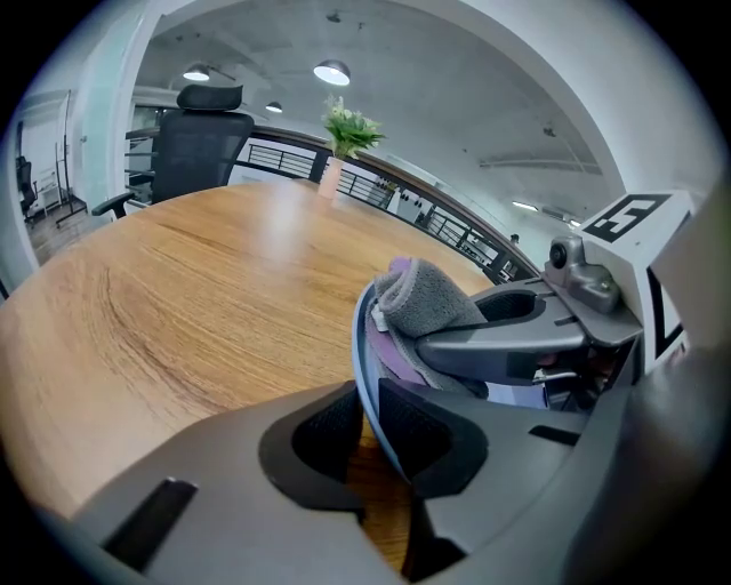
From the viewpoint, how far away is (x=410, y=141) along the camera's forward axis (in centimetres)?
380.8

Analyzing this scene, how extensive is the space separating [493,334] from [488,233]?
1.101 meters

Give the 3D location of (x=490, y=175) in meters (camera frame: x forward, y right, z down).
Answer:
(3.797, 3.690, -3.515)

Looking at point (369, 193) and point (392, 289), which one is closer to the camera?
point (392, 289)

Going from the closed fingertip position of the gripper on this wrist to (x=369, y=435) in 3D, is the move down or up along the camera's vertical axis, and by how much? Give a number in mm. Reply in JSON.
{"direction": "down", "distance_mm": 44}

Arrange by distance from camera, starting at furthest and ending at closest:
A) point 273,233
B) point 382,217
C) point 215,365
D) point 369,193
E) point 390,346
point 369,193 > point 382,217 > point 273,233 > point 390,346 > point 215,365

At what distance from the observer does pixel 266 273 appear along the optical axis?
0.154 m

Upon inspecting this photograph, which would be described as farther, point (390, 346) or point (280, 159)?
point (280, 159)

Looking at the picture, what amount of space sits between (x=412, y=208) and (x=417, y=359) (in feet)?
20.122

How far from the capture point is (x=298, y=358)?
0.108 m

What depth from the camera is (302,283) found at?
164 millimetres

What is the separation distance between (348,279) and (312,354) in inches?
4.34

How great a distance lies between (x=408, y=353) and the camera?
11.8 cm

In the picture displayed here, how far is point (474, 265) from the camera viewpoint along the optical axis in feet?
2.670

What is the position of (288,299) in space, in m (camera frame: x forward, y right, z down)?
(0.142, -0.066, 0.005)

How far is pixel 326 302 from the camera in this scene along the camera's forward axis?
16.0cm

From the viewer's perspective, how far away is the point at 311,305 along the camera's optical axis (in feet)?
0.487

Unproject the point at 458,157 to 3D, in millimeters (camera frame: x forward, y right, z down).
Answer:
(3751, 2644, -3901)

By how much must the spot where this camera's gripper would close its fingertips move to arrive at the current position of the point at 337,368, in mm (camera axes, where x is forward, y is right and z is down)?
(5, -27, -1)

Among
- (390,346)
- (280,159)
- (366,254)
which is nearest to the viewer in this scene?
(390,346)

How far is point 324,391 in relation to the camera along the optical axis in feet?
0.282

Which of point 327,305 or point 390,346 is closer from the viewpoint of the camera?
point 390,346

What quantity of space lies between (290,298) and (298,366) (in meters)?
0.063

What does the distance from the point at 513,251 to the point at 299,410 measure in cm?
134.5

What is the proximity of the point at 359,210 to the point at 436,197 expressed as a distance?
20.32 inches

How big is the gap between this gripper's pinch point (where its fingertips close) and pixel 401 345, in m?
0.026

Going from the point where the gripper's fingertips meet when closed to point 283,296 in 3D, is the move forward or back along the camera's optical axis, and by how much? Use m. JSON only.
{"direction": "forward", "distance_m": 0.032}
